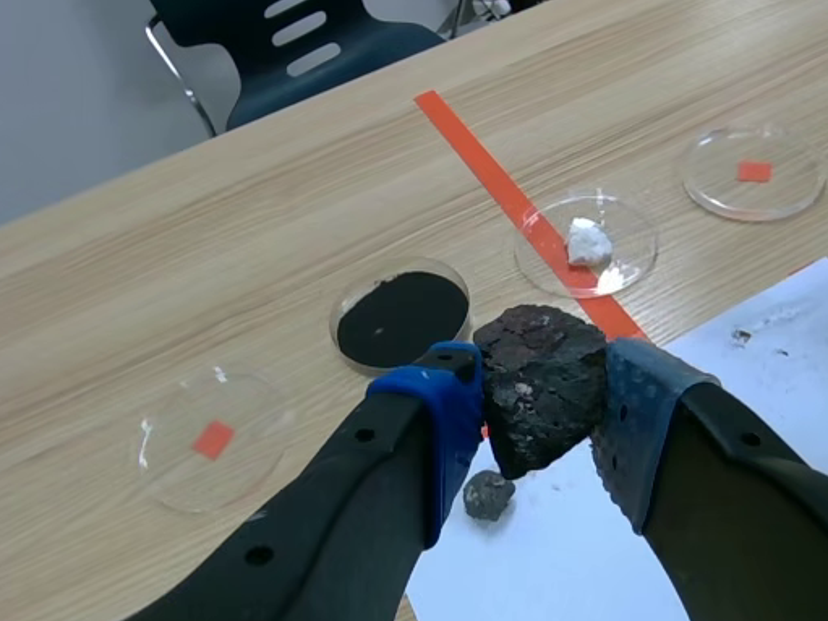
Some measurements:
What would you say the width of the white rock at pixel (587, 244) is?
1.0 in
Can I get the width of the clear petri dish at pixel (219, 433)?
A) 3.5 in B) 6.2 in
A)
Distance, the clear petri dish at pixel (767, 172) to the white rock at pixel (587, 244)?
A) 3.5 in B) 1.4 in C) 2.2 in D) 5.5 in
D)
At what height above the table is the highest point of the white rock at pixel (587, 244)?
0.6 in
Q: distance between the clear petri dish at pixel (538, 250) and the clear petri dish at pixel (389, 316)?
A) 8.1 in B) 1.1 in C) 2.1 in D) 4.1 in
D)
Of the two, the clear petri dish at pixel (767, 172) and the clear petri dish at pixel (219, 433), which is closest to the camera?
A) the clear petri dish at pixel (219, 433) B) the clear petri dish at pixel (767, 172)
A)
